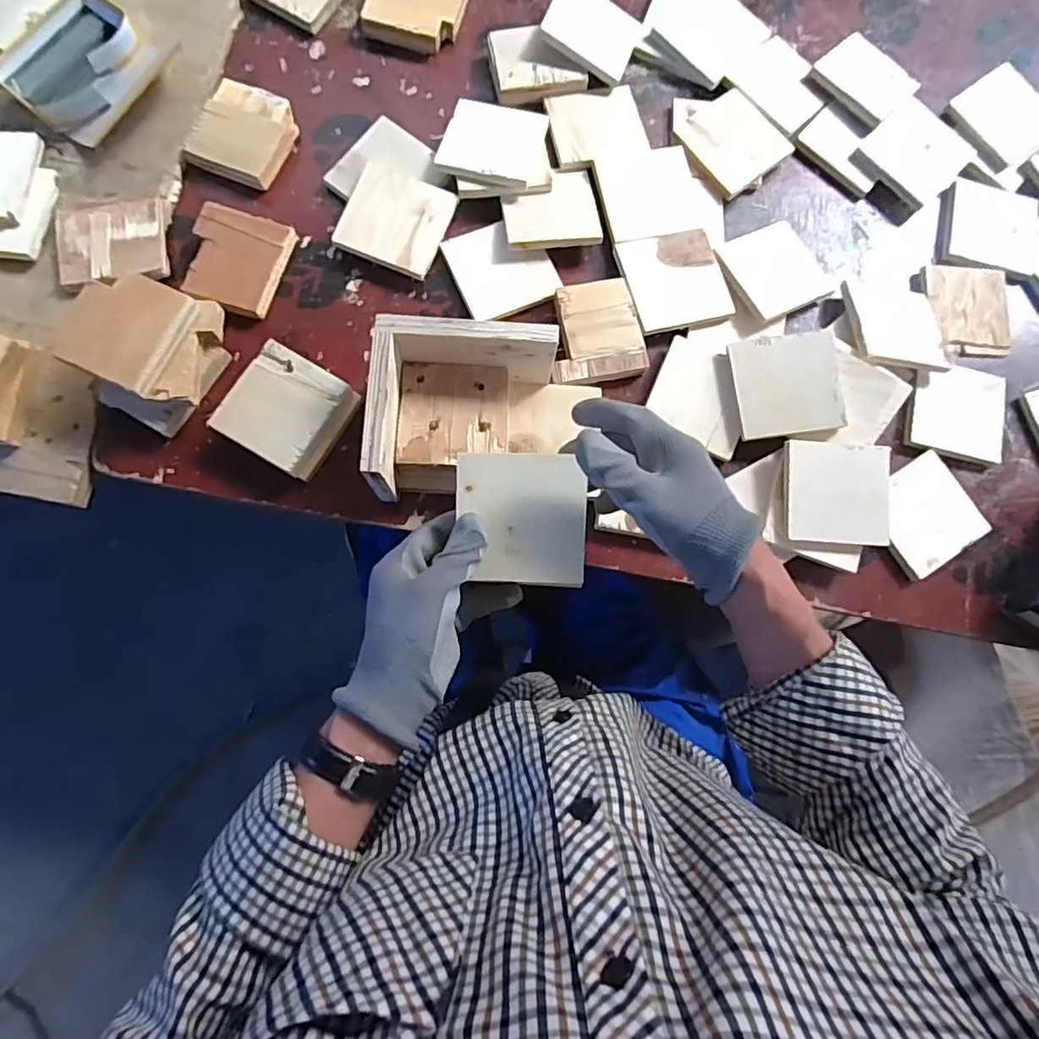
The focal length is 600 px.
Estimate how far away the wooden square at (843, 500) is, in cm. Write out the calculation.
Opposite edges: (782, 493), (888, 493)
Actual size ~ 9.4 cm
Apparent size = 888 - 782 = 106 px
Distance = focal length * actual size / apparent size = 600 * 9.4 / 106 = 53.2 cm
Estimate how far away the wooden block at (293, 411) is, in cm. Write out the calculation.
Opposite edges: (236, 380), (336, 442)
Actual size ~ 10.2 cm
Apparent size = sqrt((336 - 236)**2 + (442 - 380)**2) = 118 px
Distance = focal length * actual size / apparent size = 600 * 10.2 / 118 = 51.9 cm
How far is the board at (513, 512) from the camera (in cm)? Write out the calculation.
Opposite edges: (521, 453), (521, 585)
Actual size ~ 9.4 cm
Apparent size = 585 - 453 = 132 px
Distance = focal length * actual size / apparent size = 600 * 9.4 / 132 = 42.7 cm
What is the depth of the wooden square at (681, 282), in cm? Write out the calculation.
Opposite edges: (659, 237), (690, 329)
Actual size ~ 9.2 cm
Apparent size = sqrt((690 - 659)**2 + (329 - 237)**2) = 97 px
Distance = focal length * actual size / apparent size = 600 * 9.2 / 97 = 56.9 cm
